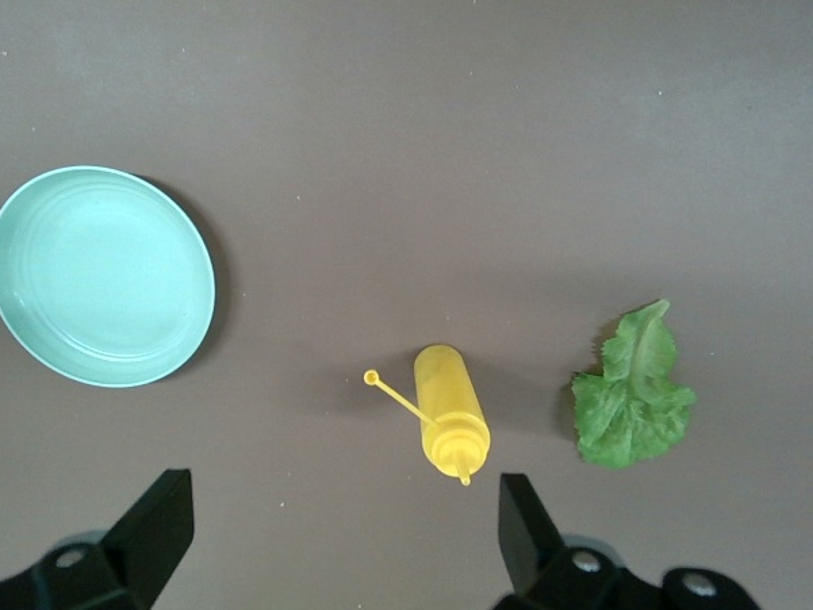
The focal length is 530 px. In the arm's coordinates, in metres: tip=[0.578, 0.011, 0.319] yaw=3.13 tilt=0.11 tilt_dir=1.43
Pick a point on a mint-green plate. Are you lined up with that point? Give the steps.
Mint-green plate: at (100, 271)
Where the gripper would land: (374, 279)
Error right in the picture ≈ -0.249 m
Error up in the picture ≈ 0.012 m
Picture right, in the arm's axes = (cos(yaw), sin(yaw)) = (cos(3.13), sin(3.13)) = (-1.000, 0.012)
Picture up, in the arm's axes = (-sin(yaw), cos(yaw)) = (-0.012, -1.000)
Move = error right * picture right + error up * picture up = -0.249 * (-1.000, 0.012) + 0.012 * (-0.012, -1.000) = (0.249, -0.015) m
New position = tip + move = (0.578, 0.011) + (0.249, -0.015) = (0.827, -0.004) m
Distance to move = sqrt(0.249^2 + (-0.015)^2) = 0.249 m
Lined up (within 0.02 m)? 0.249 >= 0.02, so no
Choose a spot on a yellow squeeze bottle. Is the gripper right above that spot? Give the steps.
Yellow squeeze bottle: at (455, 430)
Where the gripper would land: (374, 279)
Error right in the picture ≈ 0.057 m
Error up in the picture ≈ -0.074 m
Picture right, in the arm's axes = (cos(yaw), sin(yaw)) = (cos(3.13), sin(3.13)) = (-1.000, 0.012)
Picture up, in the arm's axes = (-sin(yaw), cos(yaw)) = (-0.012, -1.000)
Move = error right * picture right + error up * picture up = 0.057 * (-1.000, 0.012) + (-0.074) * (-0.012, -1.000) = (-0.056, 0.075) m
New position = tip + move = (0.578, 0.011) + (-0.056, 0.075) = (0.522, 0.086) m
Distance to move = sqrt((-0.056)^2 + 0.075^2) = 0.094 m
Lined up (within 0.02 m)? 0.094 >= 0.02, so no
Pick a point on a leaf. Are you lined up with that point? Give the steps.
Leaf: at (629, 410)
Where the gripper would land: (374, 279)
Error right in the picture ≈ 0.242 m
Error up in the picture ≈ -0.127 m
Picture right, in the arm's axes = (cos(yaw), sin(yaw)) = (cos(3.13), sin(3.13)) = (-1.000, 0.012)
Picture up, in the arm's axes = (-sin(yaw), cos(yaw)) = (-0.012, -1.000)
Move = error right * picture right + error up * picture up = 0.242 * (-1.000, 0.012) + (-0.127) * (-0.012, -1.000) = (-0.240, 0.130) m
New position = tip + move = (0.578, 0.011) + (-0.240, 0.130) = (0.338, 0.141) m
Distance to move = sqrt((-0.240)^2 + 0.130^2) = 0.273 m
Lined up (within 0.02 m)? 0.273 >= 0.02, so no
